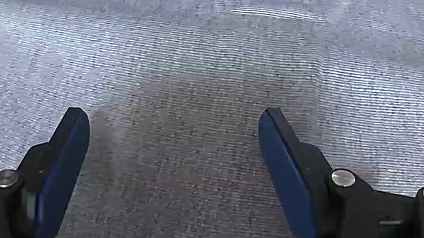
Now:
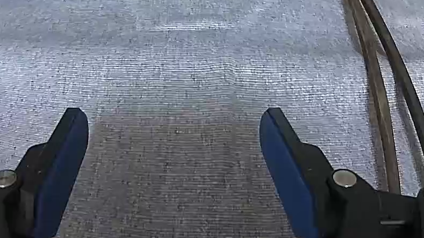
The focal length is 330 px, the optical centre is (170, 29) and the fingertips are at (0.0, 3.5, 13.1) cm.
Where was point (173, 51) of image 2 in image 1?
[257, 40]
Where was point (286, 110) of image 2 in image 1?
[366, 121]
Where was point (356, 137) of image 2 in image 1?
out of view
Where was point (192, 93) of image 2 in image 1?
[274, 92]
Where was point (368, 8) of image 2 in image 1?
out of view
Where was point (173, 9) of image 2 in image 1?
out of view
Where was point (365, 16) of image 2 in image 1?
out of view
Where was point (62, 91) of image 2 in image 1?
[128, 73]
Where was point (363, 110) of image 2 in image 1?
out of view
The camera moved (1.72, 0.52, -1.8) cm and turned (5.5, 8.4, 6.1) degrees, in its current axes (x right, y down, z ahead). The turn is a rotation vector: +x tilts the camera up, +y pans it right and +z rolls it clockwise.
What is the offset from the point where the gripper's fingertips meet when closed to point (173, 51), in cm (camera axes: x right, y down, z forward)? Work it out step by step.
Same point in image 1: (257, 40)
Lens distortion: small
Without the rotation = (257, 40) rotated by (-5.5, -8.4, -6.1) degrees = (210, 65)
Disparity in x = 210 - 173 = 37 px
Pixels from centre = 210 - 170 = 40 px
Depth = (focal length * move right - pixels from centre * move ahead) / disparity = (330 * 1.72 - 40 * (-1.8)) / 37 = (567.6 - (-72)) / 37 = 639.6 / 37 = 17.3 cm
Right of the camera = (x - centre x) * depth / focal length = (173 - 170) * 17.3 / 330 = 0.2 cm
Down from the camera = (y - centre y) * depth / focal length = (51 - 29) * 17.3 / 330 = 1.2 cm
From the fingertips = (right, down, depth) - fingertips = (0.2, 1.2, 17.3) - (0.0, 3.5, 13.1) = (0.2, -2.3, 4.2) cm
Between the fingers? no
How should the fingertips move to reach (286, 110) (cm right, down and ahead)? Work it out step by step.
Same point in image 1: (366, 121)
Lens distortion: too large to triangulate
Depth by eye ≈ 14.3 cm
Right of the camera ≈ 5.3 cm
Down from the camera ≈ 3.7 cm
From the fingertips = (right, down, depth) - fingertips = (5.3, 3.7, 14.3) - (0.0, 3.5, 13.1) = (5.3, 0.2, 1.2) cm
Between the fingers? no
